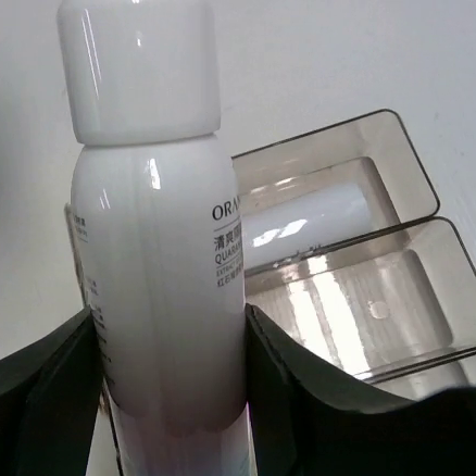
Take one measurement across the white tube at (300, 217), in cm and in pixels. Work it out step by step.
Real size ≈ 3.7 cm
Opposite edges: (294, 198), (311, 250)
Size in the image = √((311 − 294)² + (250 − 198)²) = 55 px
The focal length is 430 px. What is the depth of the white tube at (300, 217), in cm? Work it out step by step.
Distance from the camera = focal length × real size ÷ size in the image = 430 × 3.7 ÷ 55 = 28.9 cm
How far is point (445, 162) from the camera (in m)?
0.318
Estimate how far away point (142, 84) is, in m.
0.088
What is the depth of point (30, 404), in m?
0.080
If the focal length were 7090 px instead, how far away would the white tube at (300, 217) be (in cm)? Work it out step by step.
Distance from the camera = focal length × real size ÷ size in the image = 7090 × 3.7 ÷ 55 = 477.0 cm
